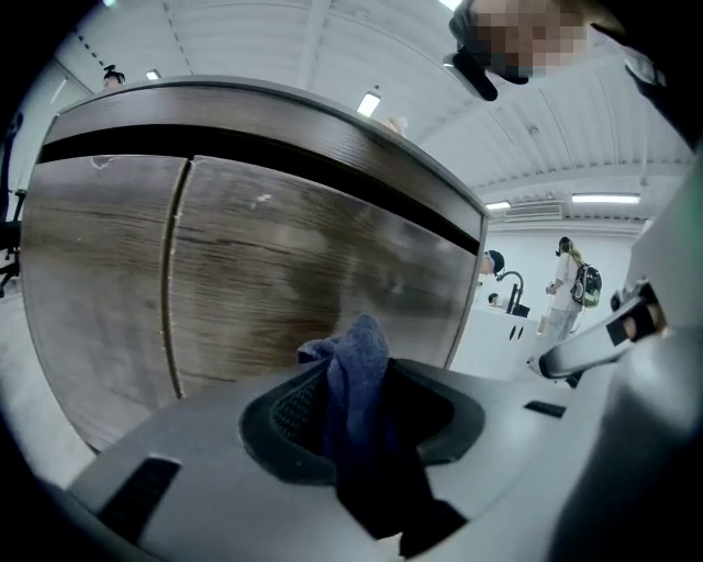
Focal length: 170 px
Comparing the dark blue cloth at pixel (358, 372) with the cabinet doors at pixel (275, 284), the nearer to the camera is the dark blue cloth.
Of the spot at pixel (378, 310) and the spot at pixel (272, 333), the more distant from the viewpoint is the spot at pixel (378, 310).
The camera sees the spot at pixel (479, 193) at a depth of 110.3 inches.
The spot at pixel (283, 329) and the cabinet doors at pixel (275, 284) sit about 1.6 inches from each other.
